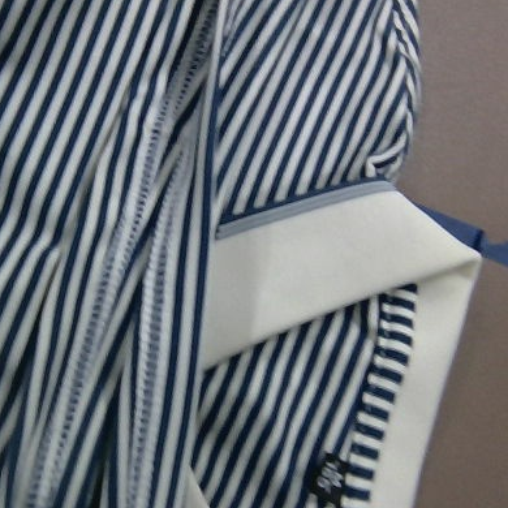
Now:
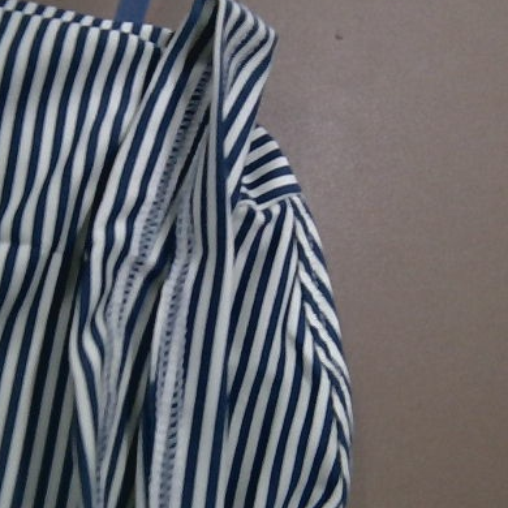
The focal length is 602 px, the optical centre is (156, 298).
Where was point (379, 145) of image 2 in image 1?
out of view
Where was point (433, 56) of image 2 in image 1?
out of view
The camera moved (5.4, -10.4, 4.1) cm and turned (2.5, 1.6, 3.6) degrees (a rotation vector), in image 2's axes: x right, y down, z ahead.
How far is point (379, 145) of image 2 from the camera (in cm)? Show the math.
In image 1: out of view, so can't triangulate
Depth ≈ 21.4 cm
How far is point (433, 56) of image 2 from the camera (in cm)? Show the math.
In image 1: out of view, so can't triangulate
Depth ≈ 22.7 cm
